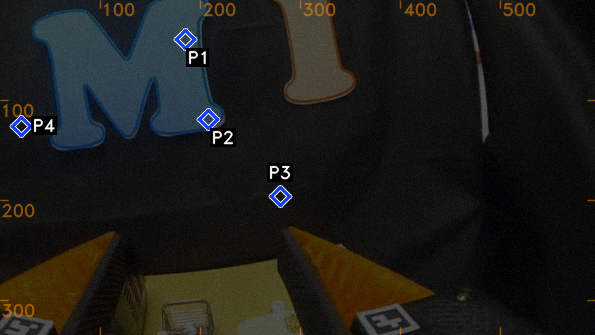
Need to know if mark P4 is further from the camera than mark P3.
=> nope
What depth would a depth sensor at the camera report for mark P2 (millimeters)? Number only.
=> 607
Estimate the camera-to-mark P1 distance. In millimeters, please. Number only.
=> 553
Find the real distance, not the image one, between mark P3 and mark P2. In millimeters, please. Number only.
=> 227
